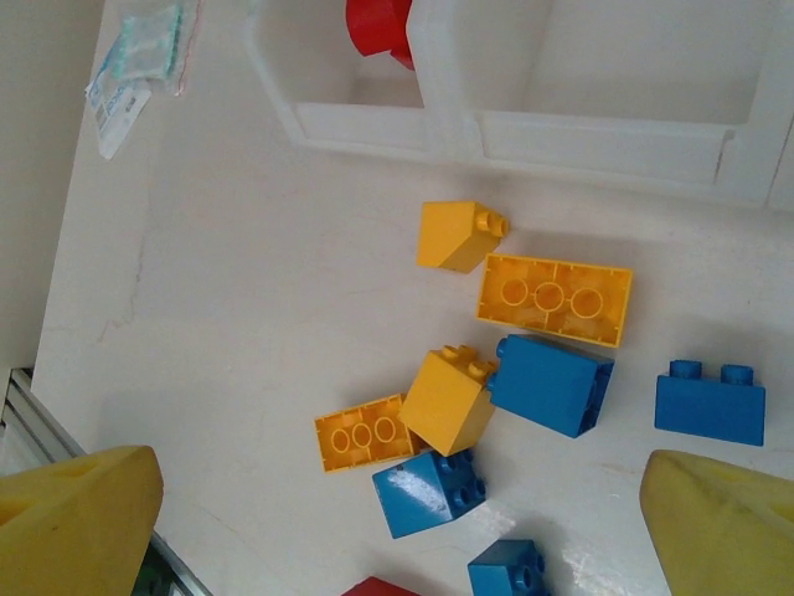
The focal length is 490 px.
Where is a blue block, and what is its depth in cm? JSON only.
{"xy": [723, 409], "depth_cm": 16.2}
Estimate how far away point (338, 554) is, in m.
0.295
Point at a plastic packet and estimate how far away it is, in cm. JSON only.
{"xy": [158, 27], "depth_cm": 46.2}
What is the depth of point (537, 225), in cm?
23.7
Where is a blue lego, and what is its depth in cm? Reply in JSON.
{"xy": [550, 384], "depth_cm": 19.7}
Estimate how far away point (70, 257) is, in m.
0.553
